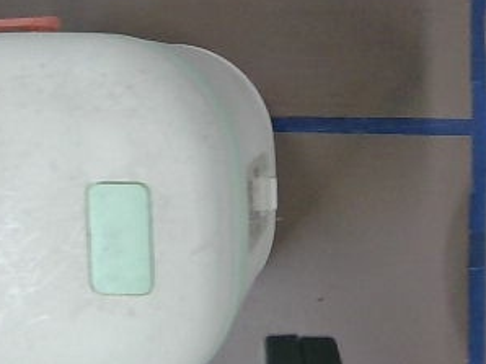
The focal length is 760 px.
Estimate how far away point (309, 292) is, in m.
0.475
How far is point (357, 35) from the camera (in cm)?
45.8
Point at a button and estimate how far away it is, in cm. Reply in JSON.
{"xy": [118, 206], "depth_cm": 29.6}
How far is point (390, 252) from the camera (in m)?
0.463
